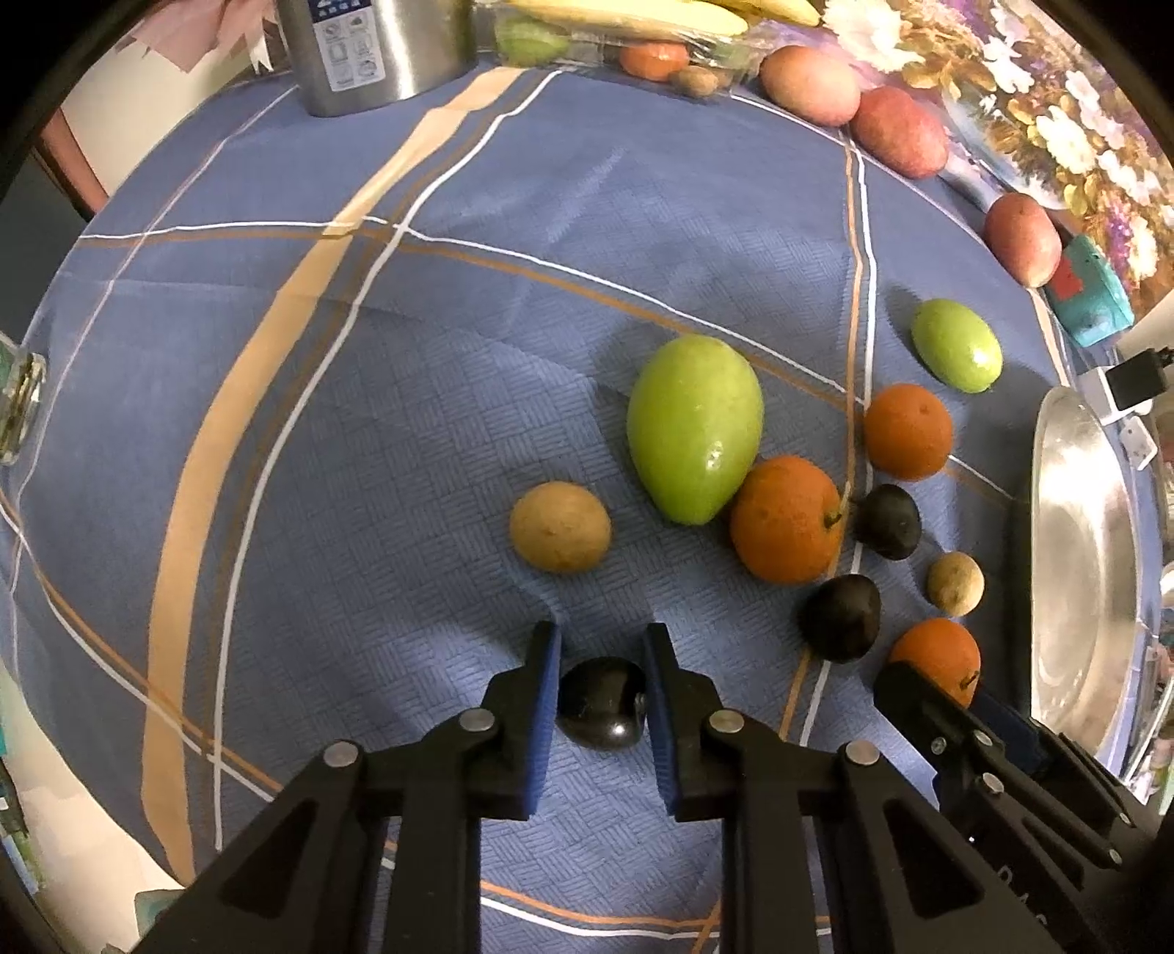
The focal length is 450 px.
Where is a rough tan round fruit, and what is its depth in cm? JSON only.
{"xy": [560, 528], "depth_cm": 10.9}
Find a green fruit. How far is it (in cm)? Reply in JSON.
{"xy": [695, 409], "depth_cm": 10.8}
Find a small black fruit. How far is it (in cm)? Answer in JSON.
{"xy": [841, 614], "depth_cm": 11.7}
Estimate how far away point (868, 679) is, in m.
0.131
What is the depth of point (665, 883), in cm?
11.1
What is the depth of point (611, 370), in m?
0.140
